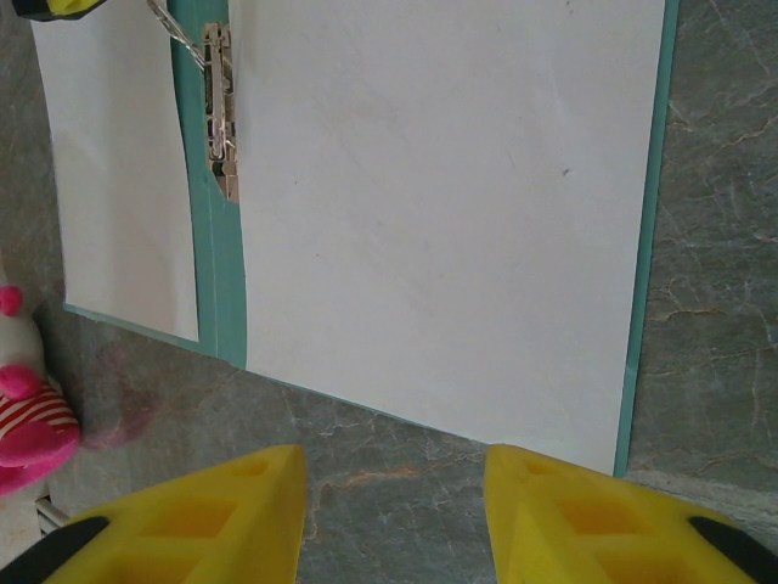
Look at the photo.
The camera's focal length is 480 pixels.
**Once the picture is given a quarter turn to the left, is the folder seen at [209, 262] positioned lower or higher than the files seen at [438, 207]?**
Lower

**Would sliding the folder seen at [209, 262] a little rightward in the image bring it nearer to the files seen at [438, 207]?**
Yes

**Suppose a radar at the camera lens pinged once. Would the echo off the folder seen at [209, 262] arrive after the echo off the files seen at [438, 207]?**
Yes

